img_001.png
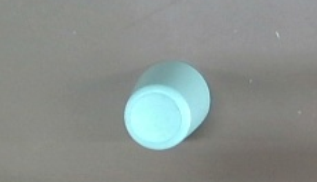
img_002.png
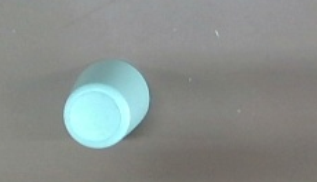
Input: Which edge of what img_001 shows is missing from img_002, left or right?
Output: Left
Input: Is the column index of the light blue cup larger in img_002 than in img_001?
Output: No
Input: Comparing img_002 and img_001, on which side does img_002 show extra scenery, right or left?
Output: Right
